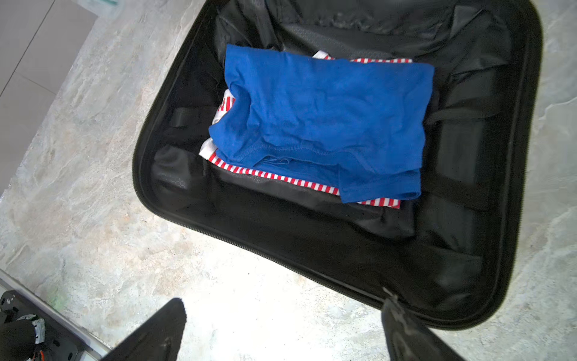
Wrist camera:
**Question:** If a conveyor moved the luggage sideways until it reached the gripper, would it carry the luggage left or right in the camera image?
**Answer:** Left.

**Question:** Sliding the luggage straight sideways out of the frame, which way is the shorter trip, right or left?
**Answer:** Right.

